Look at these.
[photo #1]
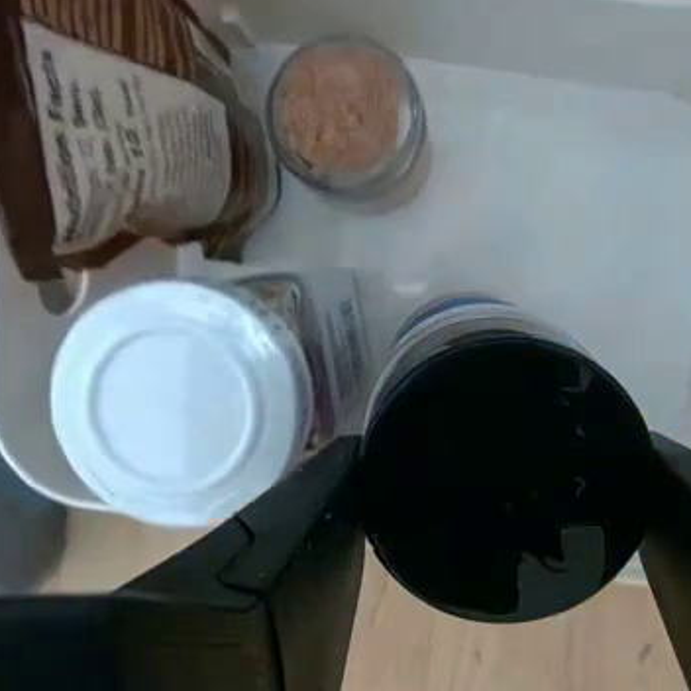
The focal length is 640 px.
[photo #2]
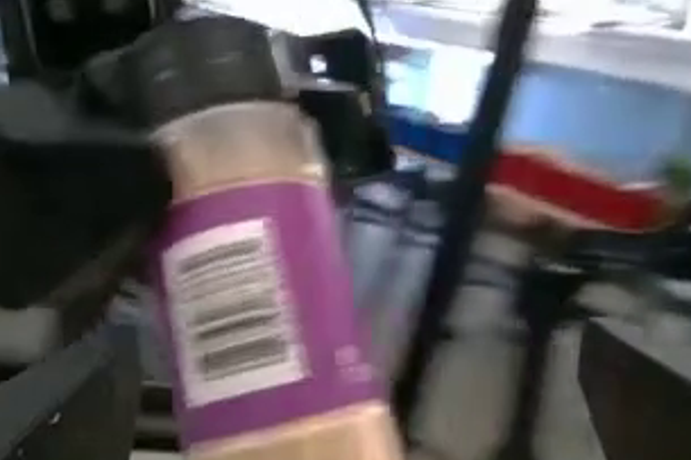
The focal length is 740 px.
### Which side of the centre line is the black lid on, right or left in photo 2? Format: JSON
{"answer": "left"}

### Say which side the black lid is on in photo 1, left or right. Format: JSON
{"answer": "right"}

